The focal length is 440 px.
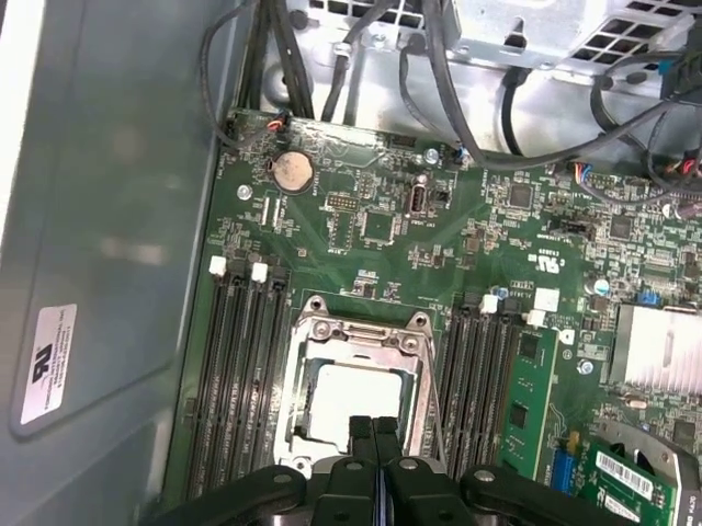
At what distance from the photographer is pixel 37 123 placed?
3.76 inches

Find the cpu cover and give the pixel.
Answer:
[330,330]

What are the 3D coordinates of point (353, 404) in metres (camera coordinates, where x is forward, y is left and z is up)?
(0.219, -0.003, -0.069)

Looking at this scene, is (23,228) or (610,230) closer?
(23,228)

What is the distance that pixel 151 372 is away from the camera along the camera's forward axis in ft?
0.623

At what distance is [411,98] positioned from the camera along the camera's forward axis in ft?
0.809

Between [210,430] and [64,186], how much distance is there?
15.4cm

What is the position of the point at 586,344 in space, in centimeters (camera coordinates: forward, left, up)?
(23.4, -12.9, -4.2)

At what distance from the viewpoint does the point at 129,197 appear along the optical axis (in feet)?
0.478

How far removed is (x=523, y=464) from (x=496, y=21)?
190 millimetres

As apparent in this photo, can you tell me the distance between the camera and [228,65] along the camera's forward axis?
0.731 feet

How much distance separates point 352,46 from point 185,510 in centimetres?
23.7

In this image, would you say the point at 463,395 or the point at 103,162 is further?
the point at 463,395

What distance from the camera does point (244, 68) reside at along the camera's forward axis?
0.241 meters

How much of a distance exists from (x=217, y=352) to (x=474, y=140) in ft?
0.538

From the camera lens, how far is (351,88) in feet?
0.807

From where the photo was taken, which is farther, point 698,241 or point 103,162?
point 698,241

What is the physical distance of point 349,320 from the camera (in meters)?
0.224
